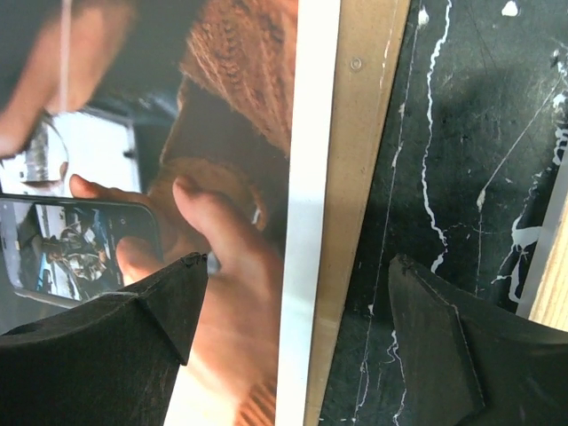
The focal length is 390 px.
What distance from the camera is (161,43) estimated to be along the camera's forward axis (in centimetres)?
17.6

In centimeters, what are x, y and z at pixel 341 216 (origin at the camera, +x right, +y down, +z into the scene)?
(2.3, 0.2, 15.4)

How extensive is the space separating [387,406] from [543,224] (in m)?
0.103

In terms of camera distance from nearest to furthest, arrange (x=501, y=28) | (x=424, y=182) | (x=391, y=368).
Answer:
(x=501, y=28)
(x=424, y=182)
(x=391, y=368)

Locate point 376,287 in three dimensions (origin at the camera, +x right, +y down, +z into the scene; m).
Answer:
(0.039, 0.031, 0.157)

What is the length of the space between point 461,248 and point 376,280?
0.036 metres

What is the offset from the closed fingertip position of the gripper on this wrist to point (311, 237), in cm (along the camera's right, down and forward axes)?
(0.7, -0.9, 1.2)

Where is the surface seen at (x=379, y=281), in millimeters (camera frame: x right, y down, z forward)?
(39, 28, 156)

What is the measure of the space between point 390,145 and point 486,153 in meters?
0.033

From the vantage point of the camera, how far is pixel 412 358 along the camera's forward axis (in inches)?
4.43

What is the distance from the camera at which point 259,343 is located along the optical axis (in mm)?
188

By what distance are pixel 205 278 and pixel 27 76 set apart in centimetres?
16.6

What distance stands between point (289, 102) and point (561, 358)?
0.422 feet

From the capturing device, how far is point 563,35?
0.110 metres

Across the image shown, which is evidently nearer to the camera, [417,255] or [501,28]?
[501,28]

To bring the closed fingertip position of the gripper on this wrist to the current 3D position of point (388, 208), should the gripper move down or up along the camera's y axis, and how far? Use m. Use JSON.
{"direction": "up", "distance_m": 0.021}

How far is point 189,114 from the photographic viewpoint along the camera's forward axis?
0.581 feet

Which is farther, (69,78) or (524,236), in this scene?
(69,78)

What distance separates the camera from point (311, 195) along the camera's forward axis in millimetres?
157

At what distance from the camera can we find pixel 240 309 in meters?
0.189

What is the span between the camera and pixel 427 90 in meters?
0.131

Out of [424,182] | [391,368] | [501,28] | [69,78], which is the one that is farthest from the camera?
[69,78]

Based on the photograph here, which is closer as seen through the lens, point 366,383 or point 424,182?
point 424,182

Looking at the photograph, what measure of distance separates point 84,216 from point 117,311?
6.29 inches

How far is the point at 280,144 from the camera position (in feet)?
0.520

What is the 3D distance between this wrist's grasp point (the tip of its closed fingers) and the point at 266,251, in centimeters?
2.7

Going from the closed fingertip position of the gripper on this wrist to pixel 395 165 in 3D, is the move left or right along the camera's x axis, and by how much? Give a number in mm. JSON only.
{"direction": "right", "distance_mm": 38}
